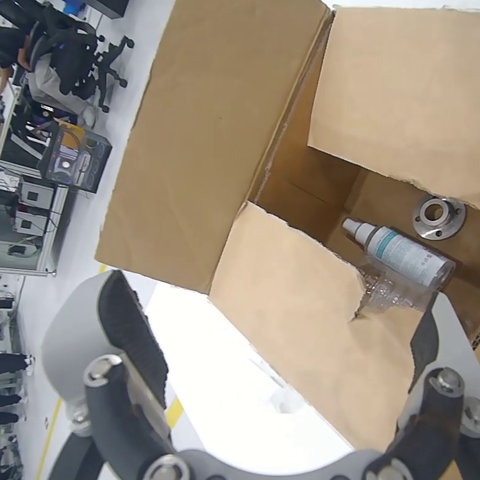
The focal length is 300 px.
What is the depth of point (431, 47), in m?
0.21
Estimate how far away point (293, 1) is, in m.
0.24
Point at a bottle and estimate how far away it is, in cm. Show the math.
Pixel: (388, 246)
Edges: (386, 266), (403, 235)
Span in the image = √((403 - 386)² + (266 - 235)²) = 35 px
Actual span ≈ 3.9 cm
Depth = focal length × actual span / span in the image = 300 × 3.9 / 35 = 33.4 cm
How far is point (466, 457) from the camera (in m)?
0.08
